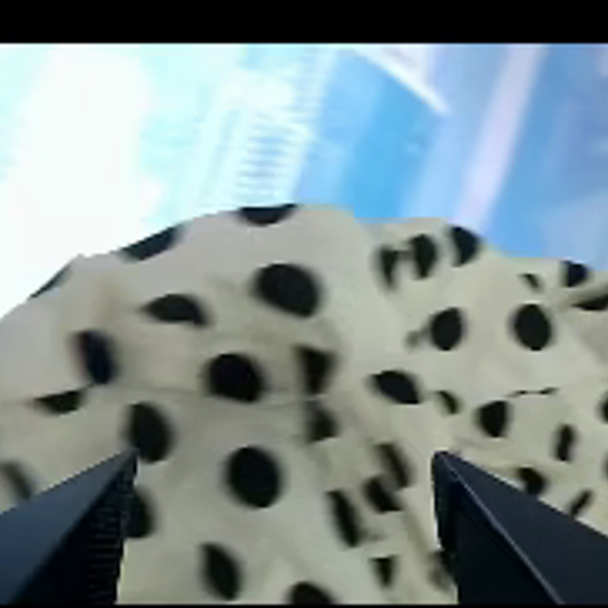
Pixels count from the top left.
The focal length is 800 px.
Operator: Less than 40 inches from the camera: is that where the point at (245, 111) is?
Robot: Yes
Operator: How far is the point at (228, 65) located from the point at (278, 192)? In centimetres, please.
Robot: Approx. 6.4 centimetres
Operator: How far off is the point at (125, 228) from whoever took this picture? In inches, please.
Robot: Approx. 14.0 inches
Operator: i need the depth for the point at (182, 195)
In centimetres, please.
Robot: Approx. 36.9 centimetres
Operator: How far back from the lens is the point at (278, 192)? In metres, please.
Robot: Approx. 0.398 metres
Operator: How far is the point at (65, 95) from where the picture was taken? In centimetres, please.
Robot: Approx. 33.5 centimetres
